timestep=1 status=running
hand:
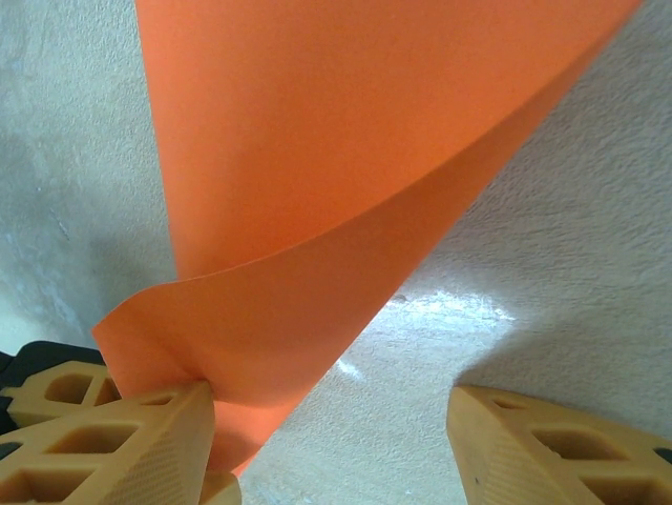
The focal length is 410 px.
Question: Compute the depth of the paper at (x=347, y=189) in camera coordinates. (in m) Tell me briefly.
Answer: Roughly 0.077 meters from the viewpoint.

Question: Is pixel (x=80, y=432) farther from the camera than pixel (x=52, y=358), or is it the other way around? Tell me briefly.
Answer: It's pixel (x=52, y=358).

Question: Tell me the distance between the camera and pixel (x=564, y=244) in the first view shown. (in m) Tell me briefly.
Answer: Estimated at 0.066 meters.

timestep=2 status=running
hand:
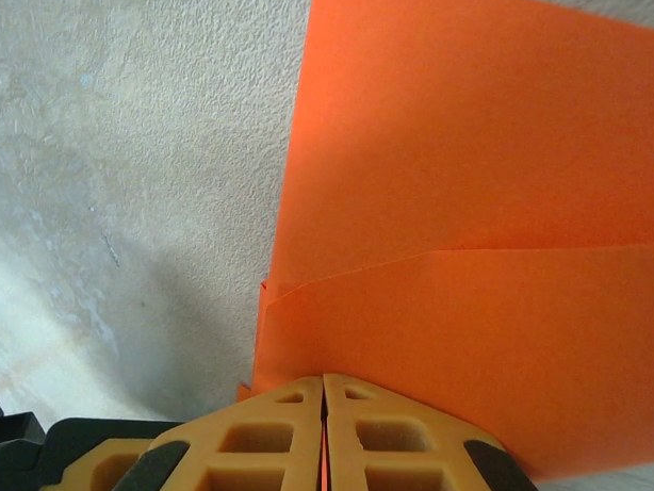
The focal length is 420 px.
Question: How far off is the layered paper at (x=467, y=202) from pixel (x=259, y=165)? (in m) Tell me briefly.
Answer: The distance is about 0.036 meters.

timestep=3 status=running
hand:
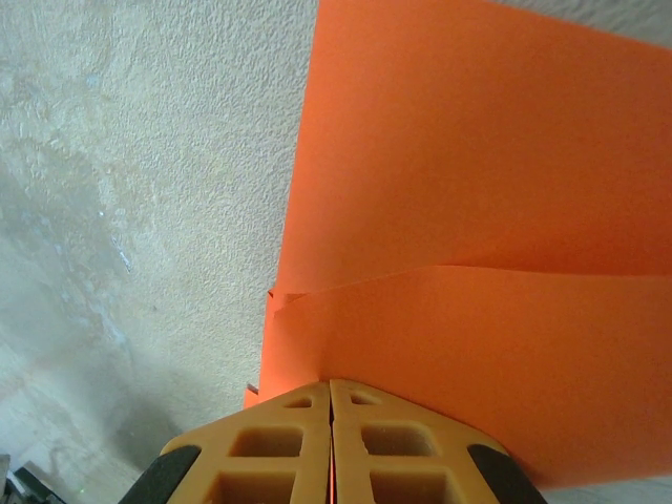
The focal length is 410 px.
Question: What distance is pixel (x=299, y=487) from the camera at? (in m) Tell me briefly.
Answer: I'd estimate 0.054 meters.

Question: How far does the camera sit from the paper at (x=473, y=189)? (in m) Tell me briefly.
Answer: Around 0.058 meters.

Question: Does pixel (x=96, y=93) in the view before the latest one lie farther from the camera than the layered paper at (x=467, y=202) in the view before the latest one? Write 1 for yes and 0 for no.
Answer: 1

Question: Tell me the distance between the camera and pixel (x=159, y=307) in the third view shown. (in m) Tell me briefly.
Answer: It's roughly 0.118 meters from the lens.

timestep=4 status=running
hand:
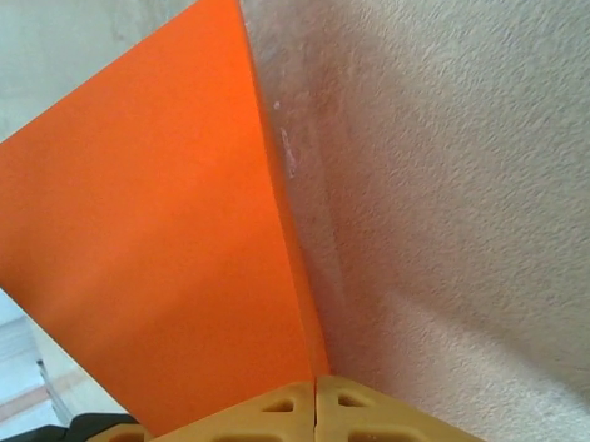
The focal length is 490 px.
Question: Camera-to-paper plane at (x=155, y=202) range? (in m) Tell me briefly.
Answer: I'd estimate 0.109 meters.

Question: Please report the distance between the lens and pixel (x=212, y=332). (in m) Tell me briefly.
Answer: I'd say 0.115 meters.

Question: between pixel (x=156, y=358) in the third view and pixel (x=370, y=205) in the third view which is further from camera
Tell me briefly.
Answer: Pixel (x=156, y=358) in the third view is more distant.

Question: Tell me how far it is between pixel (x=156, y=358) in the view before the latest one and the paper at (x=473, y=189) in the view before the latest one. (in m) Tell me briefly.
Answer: ~0.119 meters

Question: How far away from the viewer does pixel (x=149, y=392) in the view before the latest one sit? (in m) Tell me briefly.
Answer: Maybe 0.153 meters.

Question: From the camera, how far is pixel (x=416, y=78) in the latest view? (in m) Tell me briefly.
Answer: I'd estimate 0.089 meters.

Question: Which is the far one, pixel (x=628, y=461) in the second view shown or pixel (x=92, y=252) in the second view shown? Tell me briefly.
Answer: My answer is pixel (x=92, y=252) in the second view shown.

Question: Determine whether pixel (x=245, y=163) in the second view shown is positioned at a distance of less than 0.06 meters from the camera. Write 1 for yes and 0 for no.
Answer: 0

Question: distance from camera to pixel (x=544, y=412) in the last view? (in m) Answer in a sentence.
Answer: The camera is 0.090 meters from pixel (x=544, y=412) in the last view.

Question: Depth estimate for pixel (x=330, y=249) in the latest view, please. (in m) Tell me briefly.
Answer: Around 0.124 meters.

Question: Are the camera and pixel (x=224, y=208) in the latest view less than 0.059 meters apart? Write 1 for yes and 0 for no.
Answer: 0

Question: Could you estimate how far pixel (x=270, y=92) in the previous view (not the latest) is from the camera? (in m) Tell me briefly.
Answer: Close to 0.065 meters.

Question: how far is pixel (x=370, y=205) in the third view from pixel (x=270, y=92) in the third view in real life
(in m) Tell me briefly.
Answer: That's roughly 0.024 meters.

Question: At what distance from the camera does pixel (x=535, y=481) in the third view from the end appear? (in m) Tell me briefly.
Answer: 0.068 meters from the camera.

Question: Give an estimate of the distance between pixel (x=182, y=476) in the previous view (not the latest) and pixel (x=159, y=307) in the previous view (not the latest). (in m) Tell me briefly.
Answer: My estimate is 0.070 meters.

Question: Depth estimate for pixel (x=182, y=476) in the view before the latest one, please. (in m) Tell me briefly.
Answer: About 0.056 meters.

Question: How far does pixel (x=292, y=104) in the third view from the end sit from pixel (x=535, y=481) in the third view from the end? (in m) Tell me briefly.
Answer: My estimate is 0.072 meters.

